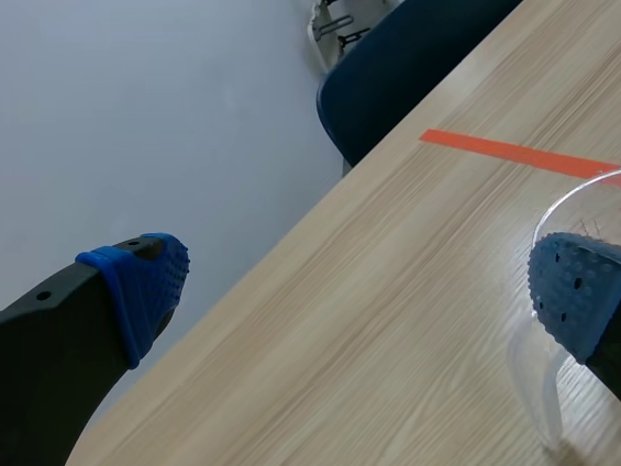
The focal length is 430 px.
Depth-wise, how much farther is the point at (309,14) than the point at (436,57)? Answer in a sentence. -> The difference in camera distance, the point at (309,14) minus the point at (436,57), is 174.1 cm.
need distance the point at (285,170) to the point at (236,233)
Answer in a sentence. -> The 3D distance between the point at (285,170) and the point at (236,233) comes to 43.0 cm.
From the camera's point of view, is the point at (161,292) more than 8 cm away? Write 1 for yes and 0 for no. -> 1
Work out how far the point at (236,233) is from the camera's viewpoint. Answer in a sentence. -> The camera is separated from the point at (236,233) by 108.4 cm.
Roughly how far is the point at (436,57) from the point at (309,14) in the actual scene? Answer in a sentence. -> distance from the point at (436,57) to the point at (309,14) is roughly 199.2 cm
